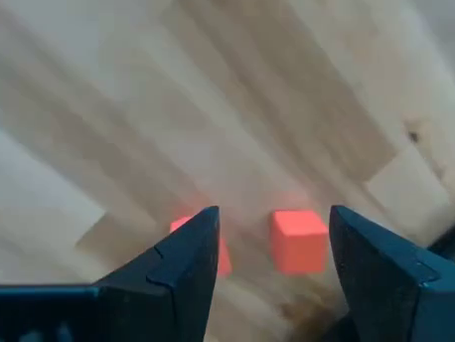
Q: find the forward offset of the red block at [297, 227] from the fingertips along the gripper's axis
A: 83 millimetres
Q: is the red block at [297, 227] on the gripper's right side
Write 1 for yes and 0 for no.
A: 1
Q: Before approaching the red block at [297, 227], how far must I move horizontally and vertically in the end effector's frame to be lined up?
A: right: 21 millimetres; down: 54 millimetres
